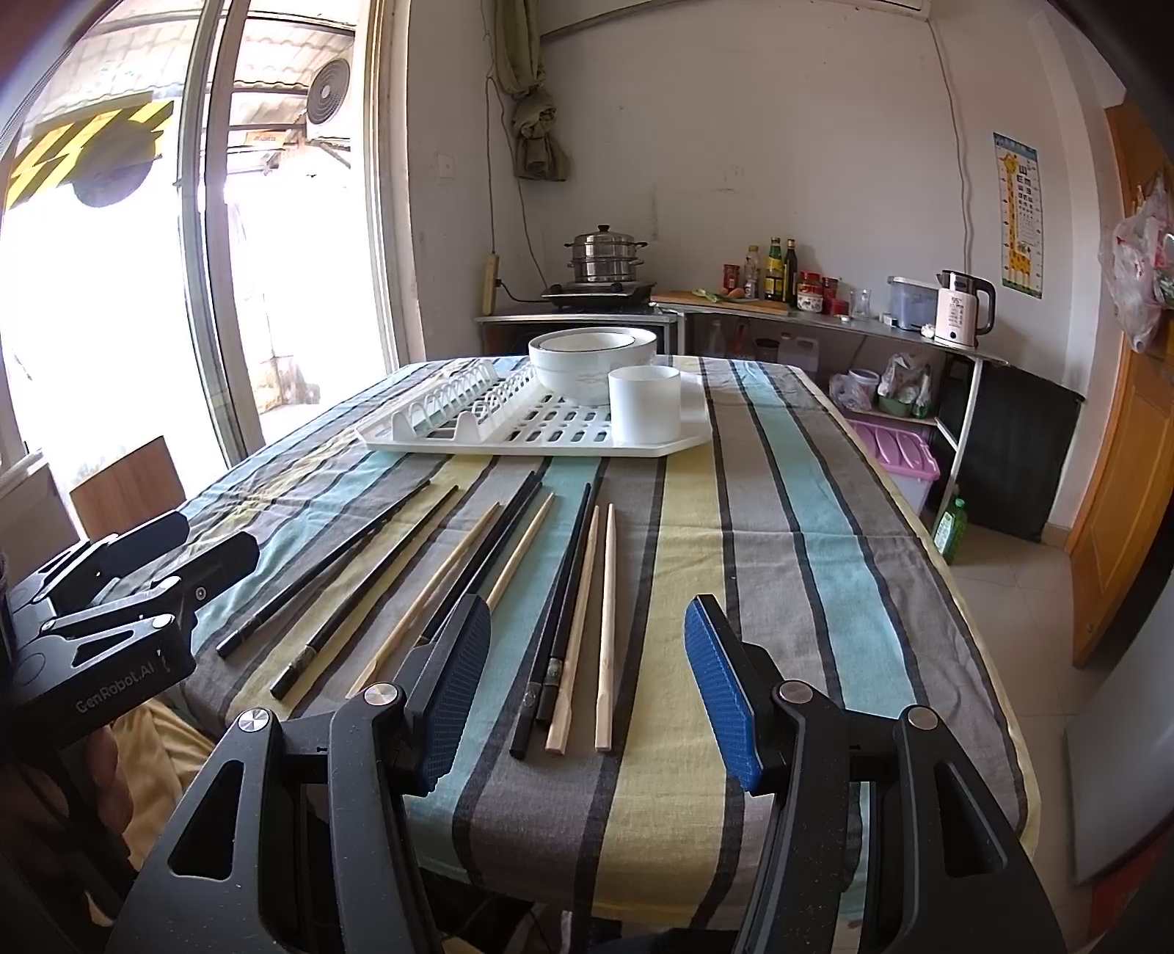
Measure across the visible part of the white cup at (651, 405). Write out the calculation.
Physical size ~ 6.3 cm
Edge pixels: (610, 405), (680, 405)
Size in the image = 680 - 610 = 70 px
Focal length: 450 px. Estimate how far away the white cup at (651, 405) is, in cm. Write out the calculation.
Distance = focal length * physical size / size in the image = 450 * 6.3 / 70 = 40.5 cm
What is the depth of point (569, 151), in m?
1.532
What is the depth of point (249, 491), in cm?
39.5
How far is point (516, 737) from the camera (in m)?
0.174
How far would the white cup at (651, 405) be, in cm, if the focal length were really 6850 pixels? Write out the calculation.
Distance = focal length * physical size / size in the image = 6850 * 6.3 / 70 = 616.5 cm
